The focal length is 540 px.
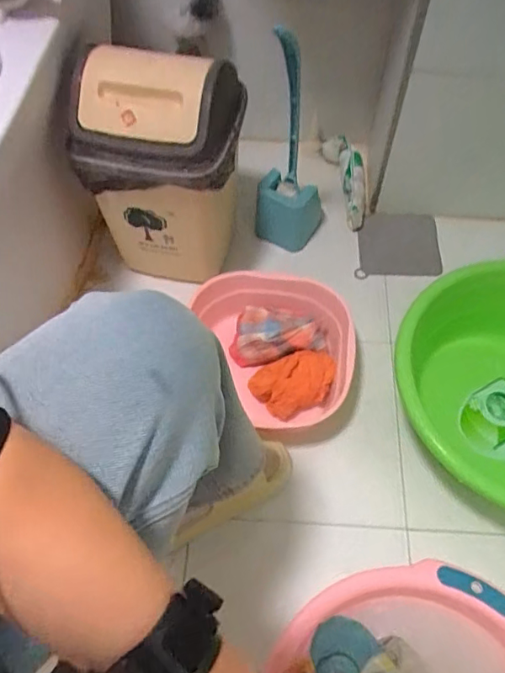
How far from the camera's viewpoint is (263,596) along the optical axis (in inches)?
28.00

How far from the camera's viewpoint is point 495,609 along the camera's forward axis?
0.592m

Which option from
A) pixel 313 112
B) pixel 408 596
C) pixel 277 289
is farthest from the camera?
pixel 313 112

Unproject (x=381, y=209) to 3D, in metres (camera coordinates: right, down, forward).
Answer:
(0.265, -0.260, 1.102)

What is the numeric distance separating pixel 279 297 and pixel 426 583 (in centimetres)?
47.2

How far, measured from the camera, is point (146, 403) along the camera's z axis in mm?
331

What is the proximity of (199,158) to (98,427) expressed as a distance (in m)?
0.512

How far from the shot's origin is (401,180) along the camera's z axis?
1.045 m

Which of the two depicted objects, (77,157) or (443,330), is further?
(443,330)

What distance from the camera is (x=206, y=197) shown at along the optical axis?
80.8 cm

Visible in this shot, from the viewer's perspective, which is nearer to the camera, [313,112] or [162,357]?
[162,357]

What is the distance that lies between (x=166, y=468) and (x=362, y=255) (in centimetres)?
81.8

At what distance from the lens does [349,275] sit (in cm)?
100.2

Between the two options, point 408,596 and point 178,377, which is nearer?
point 178,377

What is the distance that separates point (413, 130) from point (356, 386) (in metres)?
0.474

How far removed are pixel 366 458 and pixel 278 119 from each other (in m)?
0.712

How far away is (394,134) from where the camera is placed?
0.949 m

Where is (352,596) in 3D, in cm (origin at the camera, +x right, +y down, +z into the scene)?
(11.1, 28.8, 59.6)

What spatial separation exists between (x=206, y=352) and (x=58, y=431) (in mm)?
107

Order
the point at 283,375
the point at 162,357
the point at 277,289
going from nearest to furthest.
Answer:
the point at 162,357
the point at 283,375
the point at 277,289

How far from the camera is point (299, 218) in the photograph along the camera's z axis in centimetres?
100.5

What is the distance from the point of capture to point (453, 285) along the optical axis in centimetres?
81.3

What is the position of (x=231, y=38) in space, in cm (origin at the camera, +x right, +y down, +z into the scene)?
(-4.2, -59.0, 106.4)
